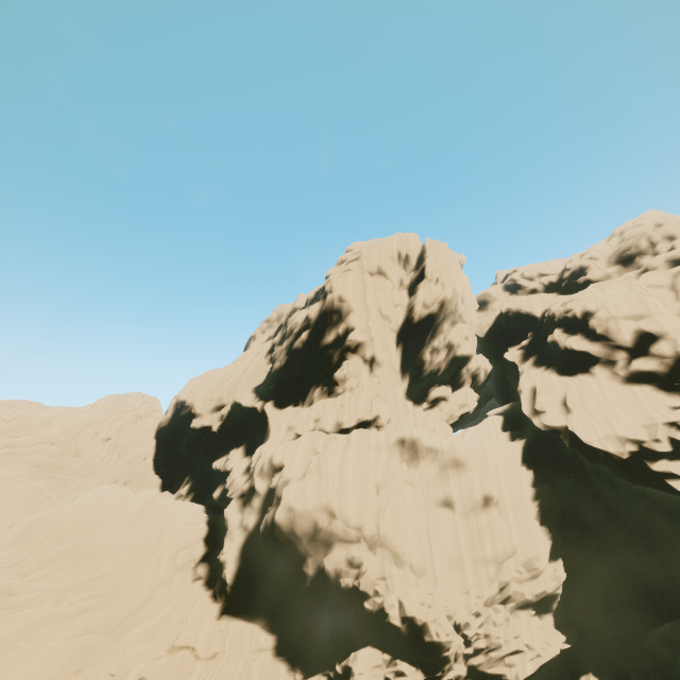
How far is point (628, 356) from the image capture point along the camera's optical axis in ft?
85.9

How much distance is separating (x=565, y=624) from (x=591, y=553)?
442cm

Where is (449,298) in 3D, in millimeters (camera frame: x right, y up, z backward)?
(11088, 4232, -34281)

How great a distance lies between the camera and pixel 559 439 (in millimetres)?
25969

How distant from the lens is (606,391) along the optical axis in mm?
25047

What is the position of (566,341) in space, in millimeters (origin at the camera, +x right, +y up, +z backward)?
(20766, -146, -31125)

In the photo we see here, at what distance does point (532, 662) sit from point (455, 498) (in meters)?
8.63

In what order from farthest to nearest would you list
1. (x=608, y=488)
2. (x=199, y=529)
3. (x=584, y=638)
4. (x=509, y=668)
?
(x=199, y=529) > (x=608, y=488) > (x=584, y=638) > (x=509, y=668)

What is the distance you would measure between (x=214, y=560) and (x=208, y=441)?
1506 centimetres

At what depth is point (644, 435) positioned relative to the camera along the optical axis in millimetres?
20391

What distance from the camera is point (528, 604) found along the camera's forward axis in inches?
801

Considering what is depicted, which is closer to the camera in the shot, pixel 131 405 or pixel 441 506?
pixel 441 506

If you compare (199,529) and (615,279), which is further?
(615,279)

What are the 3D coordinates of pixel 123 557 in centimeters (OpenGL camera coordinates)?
(-1667, -1676, -2622)

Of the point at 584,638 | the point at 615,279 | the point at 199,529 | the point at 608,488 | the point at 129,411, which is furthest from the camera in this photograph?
the point at 129,411

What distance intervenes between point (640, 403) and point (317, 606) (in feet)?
82.3

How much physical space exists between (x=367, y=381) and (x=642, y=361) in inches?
806

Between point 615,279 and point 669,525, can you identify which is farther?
point 615,279

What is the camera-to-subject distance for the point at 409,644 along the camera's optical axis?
63.0ft

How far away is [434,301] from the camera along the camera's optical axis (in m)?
33.5

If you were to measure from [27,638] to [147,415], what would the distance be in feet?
100

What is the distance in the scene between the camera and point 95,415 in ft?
146

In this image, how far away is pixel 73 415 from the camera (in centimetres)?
4259
